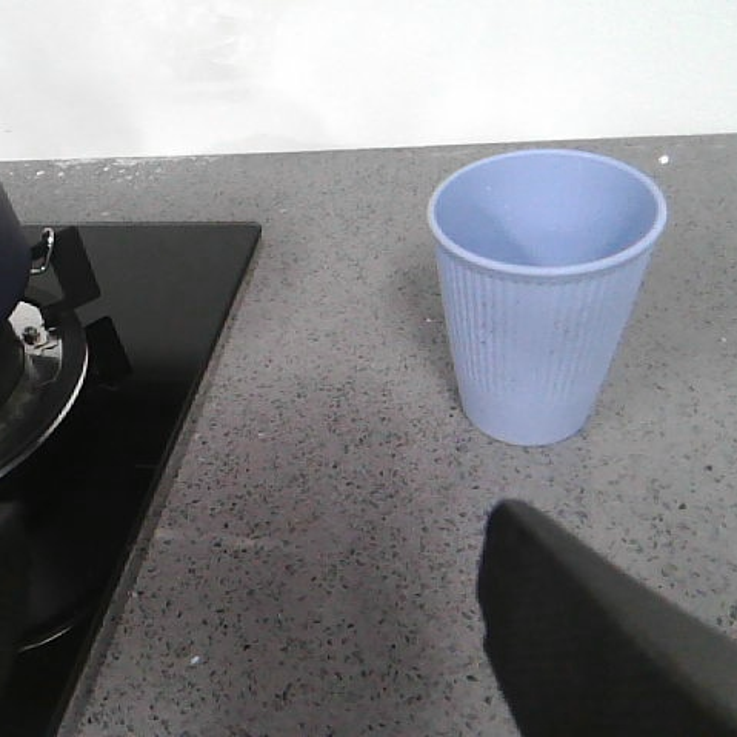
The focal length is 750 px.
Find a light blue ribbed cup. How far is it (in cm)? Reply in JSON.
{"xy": [546, 233], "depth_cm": 31.7}
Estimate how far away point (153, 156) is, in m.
0.590
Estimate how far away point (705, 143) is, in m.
0.470
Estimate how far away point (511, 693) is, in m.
0.104
